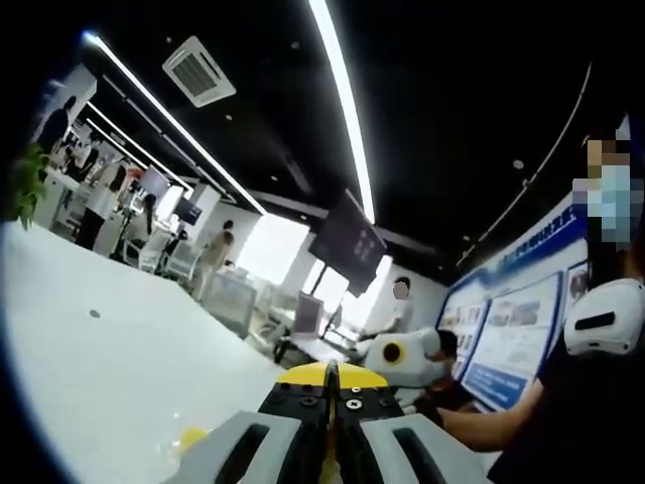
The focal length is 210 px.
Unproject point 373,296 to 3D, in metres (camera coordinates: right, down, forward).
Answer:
(0.887, 0.747, 4.653)

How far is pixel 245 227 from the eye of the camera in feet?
18.243

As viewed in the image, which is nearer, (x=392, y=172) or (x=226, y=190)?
(x=392, y=172)

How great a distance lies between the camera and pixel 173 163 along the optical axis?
178.26 inches

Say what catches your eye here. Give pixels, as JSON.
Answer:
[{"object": "yellow block", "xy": [191, 437]}, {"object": "table", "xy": [120, 372]}, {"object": "plant", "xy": [24, 187]}]

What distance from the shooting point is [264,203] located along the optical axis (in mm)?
5122

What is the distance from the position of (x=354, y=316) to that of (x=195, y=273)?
3.298 m

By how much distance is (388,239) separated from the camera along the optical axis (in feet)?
12.682

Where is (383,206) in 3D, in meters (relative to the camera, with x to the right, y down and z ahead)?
(0.797, -0.910, 3.257)

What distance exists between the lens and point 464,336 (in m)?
2.317

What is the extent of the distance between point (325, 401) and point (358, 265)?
3.739 feet

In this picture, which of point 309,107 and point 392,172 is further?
point 392,172

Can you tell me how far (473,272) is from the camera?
3076 millimetres

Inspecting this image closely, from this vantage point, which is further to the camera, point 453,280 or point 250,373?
point 453,280

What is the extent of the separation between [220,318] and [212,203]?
549.0 centimetres

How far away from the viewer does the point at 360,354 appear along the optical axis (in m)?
1.981

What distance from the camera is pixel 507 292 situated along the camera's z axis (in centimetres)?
162.9

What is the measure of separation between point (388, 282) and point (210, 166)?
17.102ft
